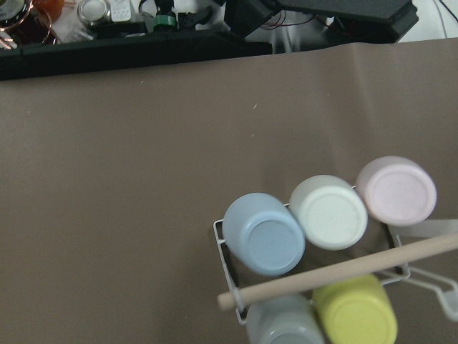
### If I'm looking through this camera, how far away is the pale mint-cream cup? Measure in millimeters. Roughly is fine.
290 mm.

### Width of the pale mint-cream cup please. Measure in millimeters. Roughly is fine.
58 mm.

